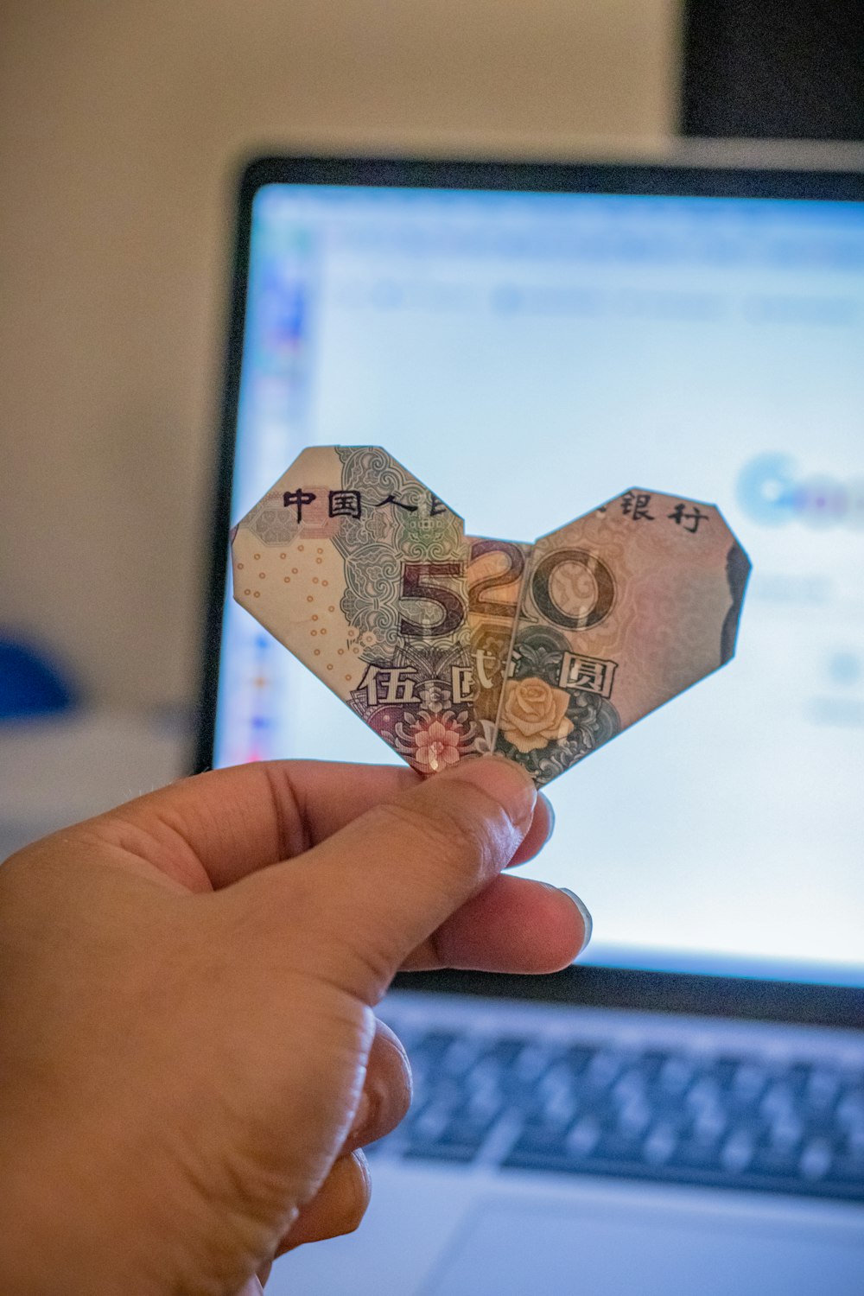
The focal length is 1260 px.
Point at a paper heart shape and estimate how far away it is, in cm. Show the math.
Pixel: (485, 609)
Opposite edges: (236, 574), (733, 644)
Apparent span = √((733 - 236)² + (644 - 574)²) = 502 px
Real span ≈ 8.5 cm
Distance = focal length × real span / apparent span = 1260 × 8.5 / 502 = 21.3 cm
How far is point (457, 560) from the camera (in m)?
0.22
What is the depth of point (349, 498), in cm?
21.3
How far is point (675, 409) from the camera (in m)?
0.26
